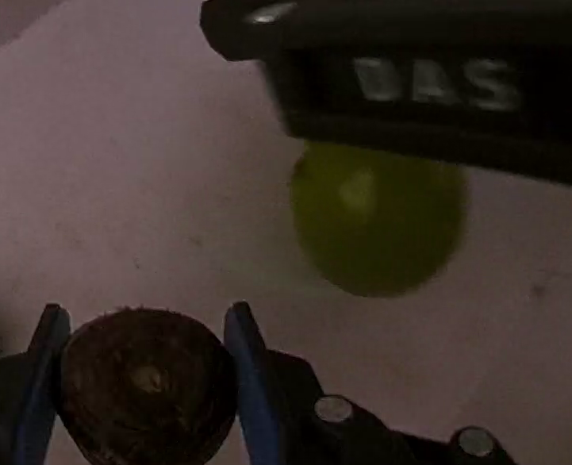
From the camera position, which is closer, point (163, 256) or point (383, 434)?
point (383, 434)

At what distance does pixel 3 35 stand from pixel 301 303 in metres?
0.15

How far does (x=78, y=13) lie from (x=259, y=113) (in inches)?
3.20

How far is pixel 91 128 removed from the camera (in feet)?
0.52

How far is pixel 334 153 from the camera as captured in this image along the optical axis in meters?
0.14

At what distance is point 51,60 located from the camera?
0.16 metres

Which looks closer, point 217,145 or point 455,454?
point 455,454

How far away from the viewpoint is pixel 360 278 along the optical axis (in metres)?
0.15

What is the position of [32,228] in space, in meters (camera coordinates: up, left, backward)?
(0.000, 0.084, -0.147)

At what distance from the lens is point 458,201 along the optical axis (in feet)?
0.49

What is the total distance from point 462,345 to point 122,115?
17.1 cm

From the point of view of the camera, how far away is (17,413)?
0.07 meters

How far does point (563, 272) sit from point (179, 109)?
19.9cm

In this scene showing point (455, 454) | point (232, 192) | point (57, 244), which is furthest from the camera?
point (232, 192)

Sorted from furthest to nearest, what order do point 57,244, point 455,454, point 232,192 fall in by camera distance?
point 232,192
point 57,244
point 455,454

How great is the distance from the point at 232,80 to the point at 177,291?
82 millimetres

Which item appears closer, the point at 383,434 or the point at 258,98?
the point at 383,434

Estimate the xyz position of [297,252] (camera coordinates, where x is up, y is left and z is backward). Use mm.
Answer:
(-7, -4, -181)

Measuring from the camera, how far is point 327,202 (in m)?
0.14

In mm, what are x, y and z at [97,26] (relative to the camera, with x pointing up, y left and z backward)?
(79, 69, -166)

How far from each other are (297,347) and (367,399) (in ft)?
0.13

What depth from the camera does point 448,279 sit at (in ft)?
0.68

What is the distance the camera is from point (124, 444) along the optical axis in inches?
3.38
